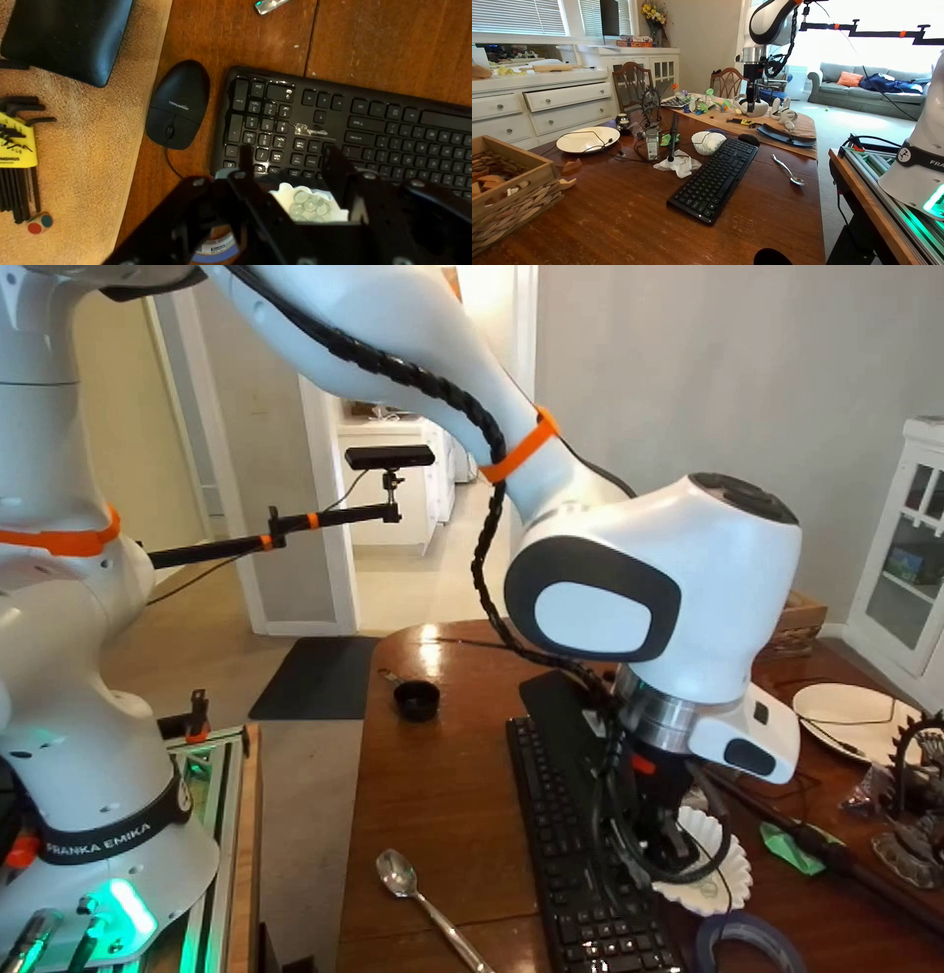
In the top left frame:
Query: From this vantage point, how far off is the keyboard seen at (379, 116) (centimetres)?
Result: 34.0 centimetres.
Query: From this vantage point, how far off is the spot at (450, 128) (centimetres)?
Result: 35.7 centimetres.
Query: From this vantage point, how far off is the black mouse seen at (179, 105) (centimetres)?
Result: 29.7 centimetres.
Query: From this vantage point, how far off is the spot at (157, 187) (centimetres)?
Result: 34.6 centimetres.
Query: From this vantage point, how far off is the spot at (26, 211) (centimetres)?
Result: 33.1 centimetres.
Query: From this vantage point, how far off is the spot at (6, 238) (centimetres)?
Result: 34.4 centimetres.
